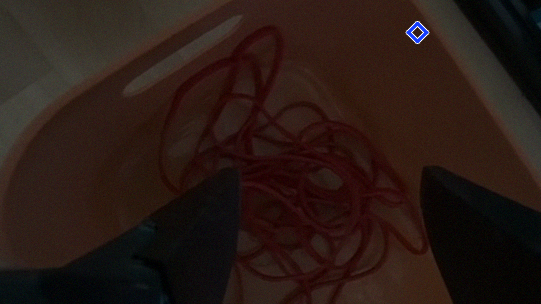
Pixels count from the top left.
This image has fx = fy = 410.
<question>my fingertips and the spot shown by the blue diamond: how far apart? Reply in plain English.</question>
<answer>2.8 inches.</answer>
